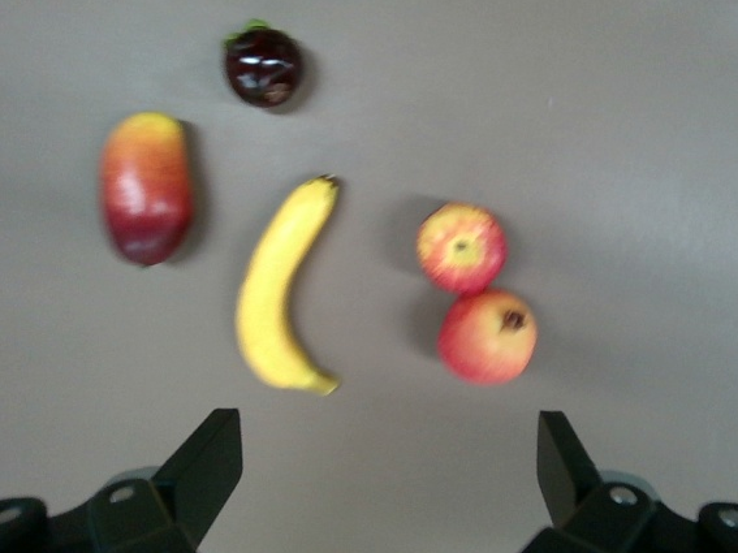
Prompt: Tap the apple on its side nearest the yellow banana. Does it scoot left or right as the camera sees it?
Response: Right.

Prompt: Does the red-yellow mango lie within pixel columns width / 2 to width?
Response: No.

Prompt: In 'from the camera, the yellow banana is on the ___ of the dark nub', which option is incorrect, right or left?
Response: Right.

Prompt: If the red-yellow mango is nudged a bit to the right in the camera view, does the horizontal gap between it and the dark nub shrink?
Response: Yes.

